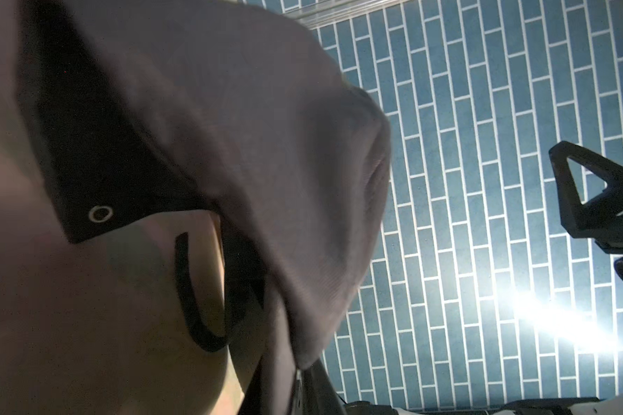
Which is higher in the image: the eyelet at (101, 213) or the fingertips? The eyelet at (101, 213)
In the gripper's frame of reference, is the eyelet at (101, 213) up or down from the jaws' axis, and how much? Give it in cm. up by 5.1
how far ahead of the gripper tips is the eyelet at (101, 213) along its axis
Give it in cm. 1.7
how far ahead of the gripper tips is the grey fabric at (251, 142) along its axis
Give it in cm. 0.7
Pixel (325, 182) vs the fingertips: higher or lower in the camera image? Higher
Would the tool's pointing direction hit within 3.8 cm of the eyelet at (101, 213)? No
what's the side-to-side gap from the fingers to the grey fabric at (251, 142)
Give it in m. left by 0.011
